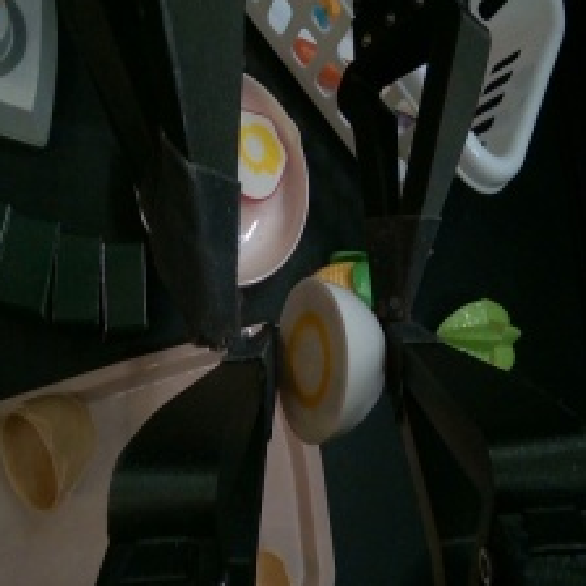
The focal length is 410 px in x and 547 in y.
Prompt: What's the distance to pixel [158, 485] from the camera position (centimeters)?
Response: Depth: 7.2cm.

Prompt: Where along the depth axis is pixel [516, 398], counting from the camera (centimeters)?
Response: Looks like 8.2cm.

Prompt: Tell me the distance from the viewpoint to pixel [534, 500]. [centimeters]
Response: About 7.0cm.

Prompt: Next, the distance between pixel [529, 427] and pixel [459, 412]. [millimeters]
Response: My estimate is 13mm.

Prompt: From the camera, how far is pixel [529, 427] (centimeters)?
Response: I'd say 7.4cm.

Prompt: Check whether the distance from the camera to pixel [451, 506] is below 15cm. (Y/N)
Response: Y.

